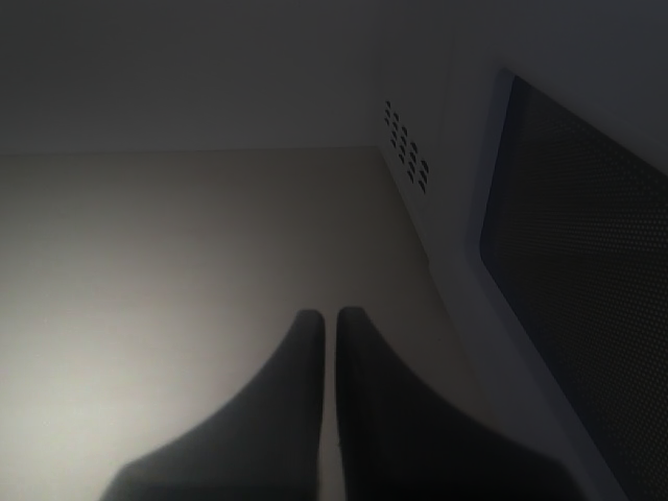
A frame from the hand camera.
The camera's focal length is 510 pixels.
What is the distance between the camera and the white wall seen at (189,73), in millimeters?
524 mm
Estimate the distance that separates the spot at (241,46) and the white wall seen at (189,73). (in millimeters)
60 mm
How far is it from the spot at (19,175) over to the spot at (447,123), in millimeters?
444 mm
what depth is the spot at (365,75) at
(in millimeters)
546 mm
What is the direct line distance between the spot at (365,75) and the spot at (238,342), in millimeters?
325 mm
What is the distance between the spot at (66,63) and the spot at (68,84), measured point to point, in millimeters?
21 mm
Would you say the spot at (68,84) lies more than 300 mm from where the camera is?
Yes
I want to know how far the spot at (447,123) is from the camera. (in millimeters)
355 mm
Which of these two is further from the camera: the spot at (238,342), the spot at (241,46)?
The spot at (241,46)
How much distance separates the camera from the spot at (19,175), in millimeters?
538 mm
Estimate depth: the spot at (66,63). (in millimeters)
506 mm
